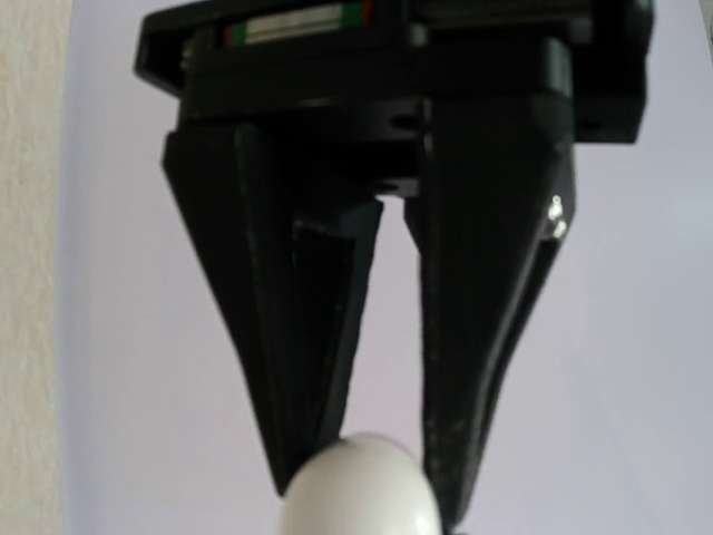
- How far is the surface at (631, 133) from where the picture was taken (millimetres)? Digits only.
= 108
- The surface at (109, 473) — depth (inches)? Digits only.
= 24
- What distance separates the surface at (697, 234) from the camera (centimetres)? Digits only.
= 74
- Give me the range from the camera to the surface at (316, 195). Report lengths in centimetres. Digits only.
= 12
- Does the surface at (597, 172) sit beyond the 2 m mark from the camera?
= No
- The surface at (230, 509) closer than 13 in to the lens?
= No
